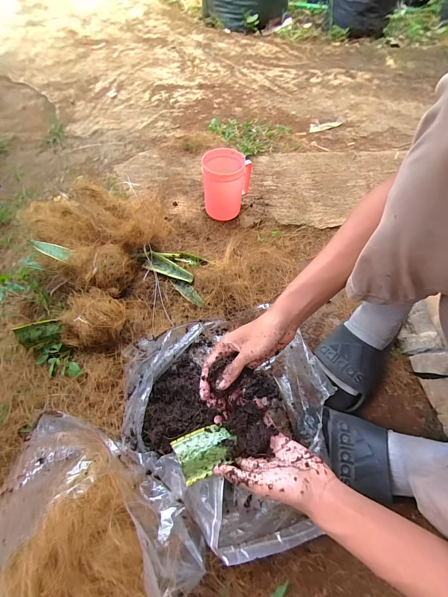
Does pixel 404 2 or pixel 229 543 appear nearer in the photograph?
pixel 229 543

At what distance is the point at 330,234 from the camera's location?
67.1 cm

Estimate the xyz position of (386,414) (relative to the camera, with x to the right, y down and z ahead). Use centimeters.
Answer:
(29.7, 21.3, 48.1)

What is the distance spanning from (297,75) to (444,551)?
1446 millimetres

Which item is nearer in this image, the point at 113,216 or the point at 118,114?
the point at 113,216

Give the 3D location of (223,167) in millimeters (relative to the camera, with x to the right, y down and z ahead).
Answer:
(-2, -313, 630)

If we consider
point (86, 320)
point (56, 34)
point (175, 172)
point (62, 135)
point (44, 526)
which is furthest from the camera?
point (56, 34)

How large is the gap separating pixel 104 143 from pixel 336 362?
3.164 ft

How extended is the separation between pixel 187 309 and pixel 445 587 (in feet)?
1.59

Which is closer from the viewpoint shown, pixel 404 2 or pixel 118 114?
pixel 118 114

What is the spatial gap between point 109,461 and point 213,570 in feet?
0.69

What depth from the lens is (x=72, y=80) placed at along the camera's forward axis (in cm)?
113.3

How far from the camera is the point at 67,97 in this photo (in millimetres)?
1052

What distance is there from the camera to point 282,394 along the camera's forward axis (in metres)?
0.49

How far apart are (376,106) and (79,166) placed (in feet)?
3.52

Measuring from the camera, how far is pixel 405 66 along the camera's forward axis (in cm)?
112.9

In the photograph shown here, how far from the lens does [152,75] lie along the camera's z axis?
3.715ft

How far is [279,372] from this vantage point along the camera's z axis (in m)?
0.51

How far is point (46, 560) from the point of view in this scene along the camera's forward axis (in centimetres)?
24.7

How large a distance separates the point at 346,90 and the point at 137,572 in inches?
58.02

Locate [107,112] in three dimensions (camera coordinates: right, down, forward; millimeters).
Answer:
(-436, -698, 988)

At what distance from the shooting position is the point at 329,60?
3.798 feet

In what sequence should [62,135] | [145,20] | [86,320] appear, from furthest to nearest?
[145,20] > [62,135] > [86,320]
